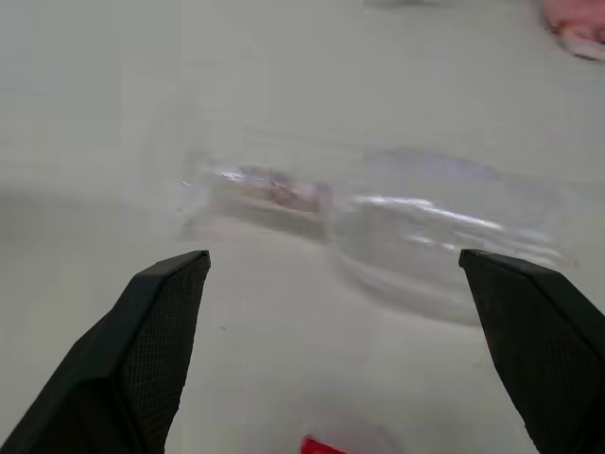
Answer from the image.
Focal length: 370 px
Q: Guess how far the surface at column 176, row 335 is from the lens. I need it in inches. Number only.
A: 3.0
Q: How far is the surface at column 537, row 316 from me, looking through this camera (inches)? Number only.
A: 2.8
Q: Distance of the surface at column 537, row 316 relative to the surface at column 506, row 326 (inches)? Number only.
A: 0.4
